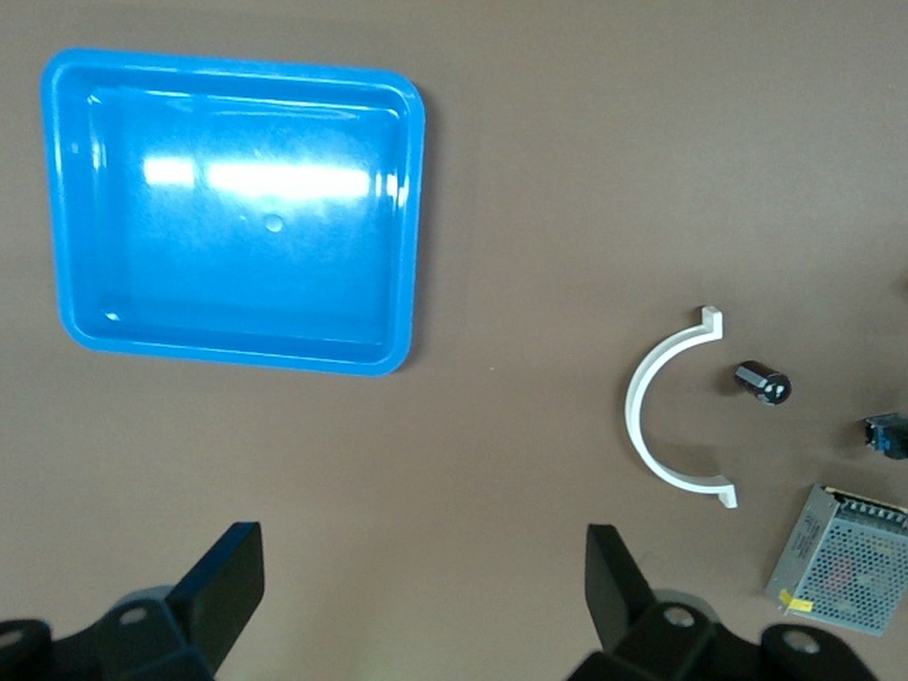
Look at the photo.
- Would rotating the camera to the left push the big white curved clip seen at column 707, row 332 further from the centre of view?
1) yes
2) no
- 1
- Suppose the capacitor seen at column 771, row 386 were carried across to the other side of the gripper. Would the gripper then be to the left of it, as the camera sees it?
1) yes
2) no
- 2
